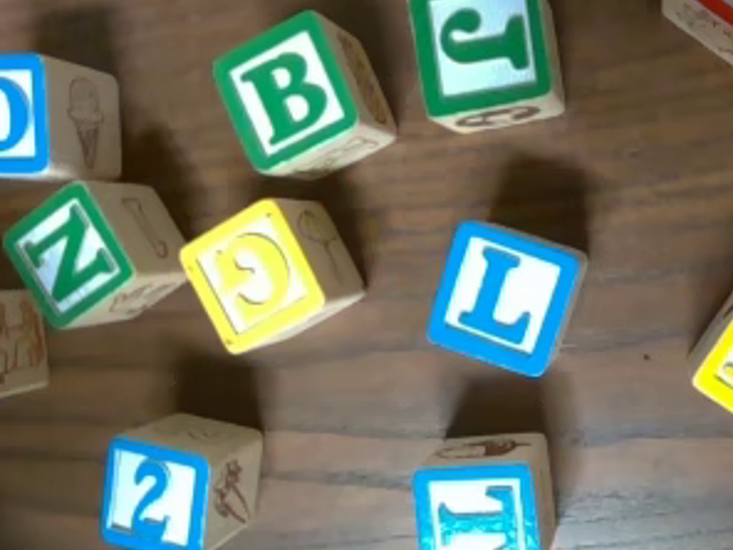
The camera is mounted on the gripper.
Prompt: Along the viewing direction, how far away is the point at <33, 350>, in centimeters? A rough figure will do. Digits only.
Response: 26

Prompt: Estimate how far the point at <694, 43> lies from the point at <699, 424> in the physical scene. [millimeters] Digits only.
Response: 99

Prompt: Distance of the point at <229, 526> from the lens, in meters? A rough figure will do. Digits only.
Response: 0.23

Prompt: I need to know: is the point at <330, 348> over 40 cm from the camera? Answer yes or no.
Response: No.

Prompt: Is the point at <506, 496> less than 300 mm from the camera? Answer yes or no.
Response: Yes.

